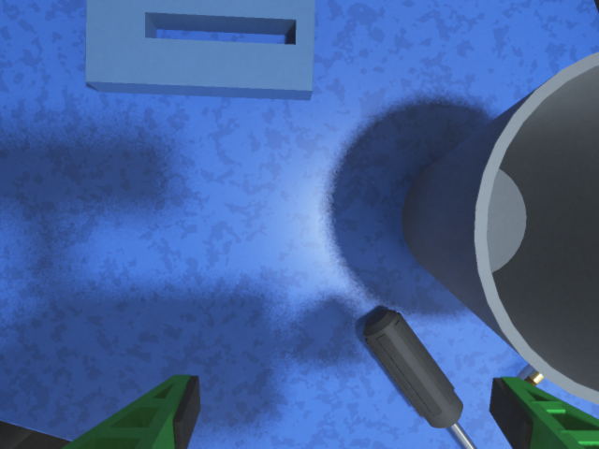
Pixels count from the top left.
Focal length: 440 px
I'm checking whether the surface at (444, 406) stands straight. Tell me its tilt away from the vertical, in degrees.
82
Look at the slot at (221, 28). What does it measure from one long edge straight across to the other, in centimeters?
1
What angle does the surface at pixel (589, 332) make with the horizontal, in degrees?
83
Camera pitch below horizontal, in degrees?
87
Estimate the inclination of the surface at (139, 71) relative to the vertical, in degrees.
90
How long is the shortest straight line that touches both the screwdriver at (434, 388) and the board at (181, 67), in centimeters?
11
